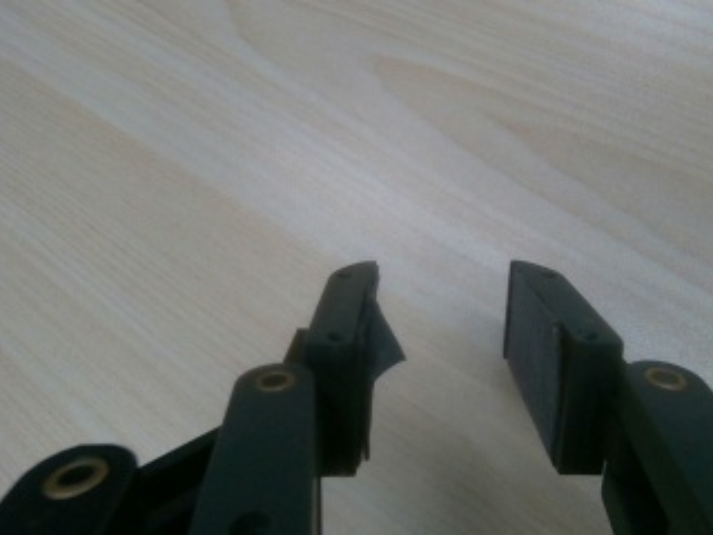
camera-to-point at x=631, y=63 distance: 13.7 cm
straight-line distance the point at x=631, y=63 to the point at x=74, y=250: 19.1 cm
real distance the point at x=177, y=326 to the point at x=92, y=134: 8.8 cm
